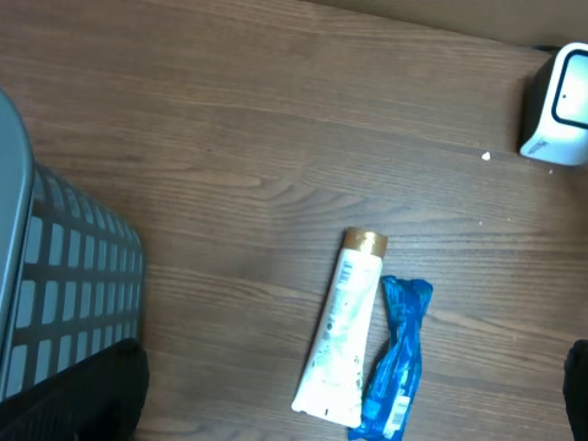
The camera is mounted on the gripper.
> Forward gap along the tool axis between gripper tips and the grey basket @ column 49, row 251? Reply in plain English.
Along the tool axis, the grey basket @ column 49, row 251 sits beyond the tool tip by 13.7 cm.
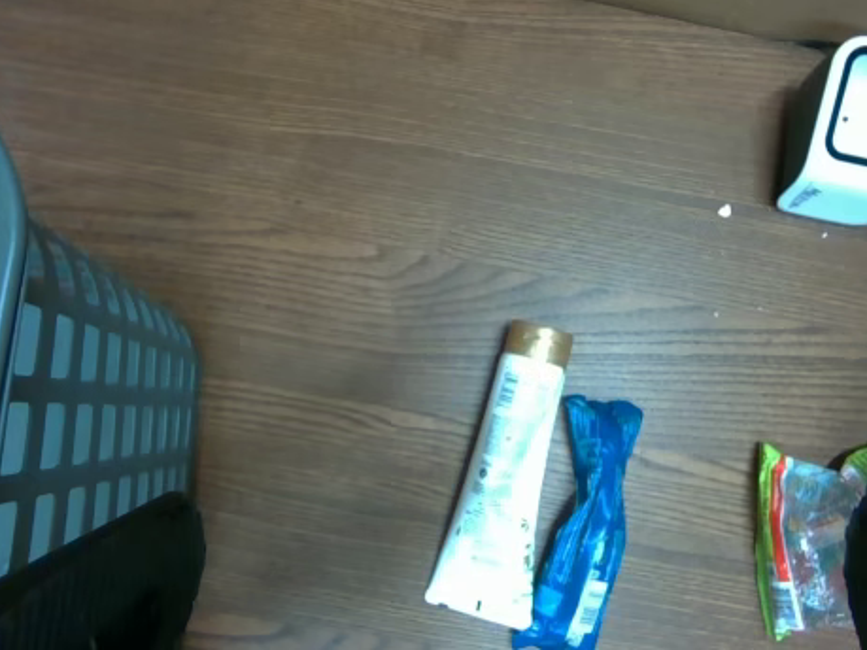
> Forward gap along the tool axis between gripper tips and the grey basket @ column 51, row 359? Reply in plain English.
Along the tool axis, the grey basket @ column 51, row 359 sits beyond the tool tip by 13.7 cm.
